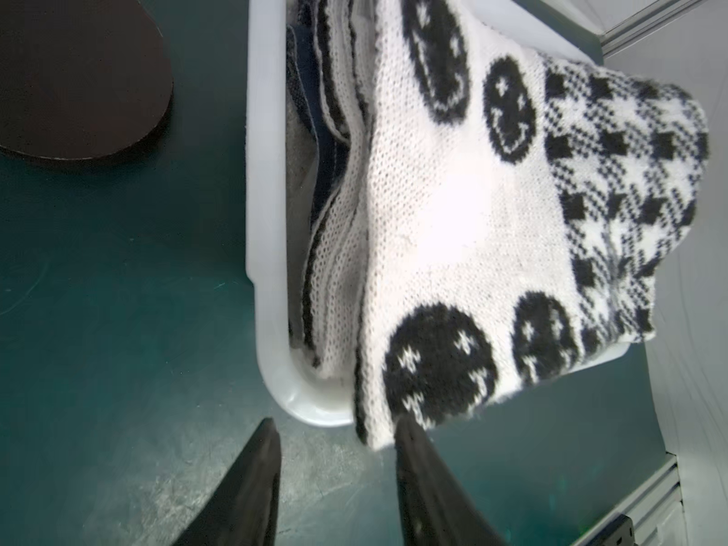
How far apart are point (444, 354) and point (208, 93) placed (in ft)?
0.752

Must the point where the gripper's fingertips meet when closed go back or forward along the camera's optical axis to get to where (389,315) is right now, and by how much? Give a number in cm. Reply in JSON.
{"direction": "forward", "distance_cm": 3.3}

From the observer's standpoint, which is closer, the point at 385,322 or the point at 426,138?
the point at 385,322

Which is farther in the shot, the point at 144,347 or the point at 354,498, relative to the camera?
the point at 354,498

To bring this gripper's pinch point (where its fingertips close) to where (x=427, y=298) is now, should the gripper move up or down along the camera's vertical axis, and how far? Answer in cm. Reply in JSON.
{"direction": "up", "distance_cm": 3.8}

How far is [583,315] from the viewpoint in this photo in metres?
0.209

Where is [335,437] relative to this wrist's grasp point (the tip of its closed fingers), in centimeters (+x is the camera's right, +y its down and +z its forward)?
(-1.7, 7.5, 15.0)

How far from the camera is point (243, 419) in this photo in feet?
0.690

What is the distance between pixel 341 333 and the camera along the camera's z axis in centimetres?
13.3

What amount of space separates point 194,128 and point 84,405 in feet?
0.583

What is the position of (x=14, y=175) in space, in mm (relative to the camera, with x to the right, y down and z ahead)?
(-196, -51, 155)

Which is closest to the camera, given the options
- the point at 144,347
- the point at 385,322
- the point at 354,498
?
the point at 385,322

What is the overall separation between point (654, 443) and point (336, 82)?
2.388ft

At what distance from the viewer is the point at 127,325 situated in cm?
17.9

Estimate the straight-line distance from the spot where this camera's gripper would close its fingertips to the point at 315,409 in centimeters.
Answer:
4.1

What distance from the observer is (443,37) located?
0.159m

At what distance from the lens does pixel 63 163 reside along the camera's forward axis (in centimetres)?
16.0

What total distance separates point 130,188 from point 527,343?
25.4 centimetres

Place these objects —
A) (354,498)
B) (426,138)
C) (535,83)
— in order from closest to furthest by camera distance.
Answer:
(426,138), (535,83), (354,498)

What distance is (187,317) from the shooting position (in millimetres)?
196

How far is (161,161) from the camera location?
7.65 inches

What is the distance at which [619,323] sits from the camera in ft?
0.860

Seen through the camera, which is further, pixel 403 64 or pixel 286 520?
pixel 286 520

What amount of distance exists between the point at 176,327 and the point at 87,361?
0.157 ft

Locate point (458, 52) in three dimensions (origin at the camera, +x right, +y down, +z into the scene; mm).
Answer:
(50, -112, 167)

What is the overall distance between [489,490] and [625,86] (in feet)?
1.187

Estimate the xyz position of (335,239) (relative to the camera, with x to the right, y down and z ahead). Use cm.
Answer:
(-1.4, -1.5, 14.0)
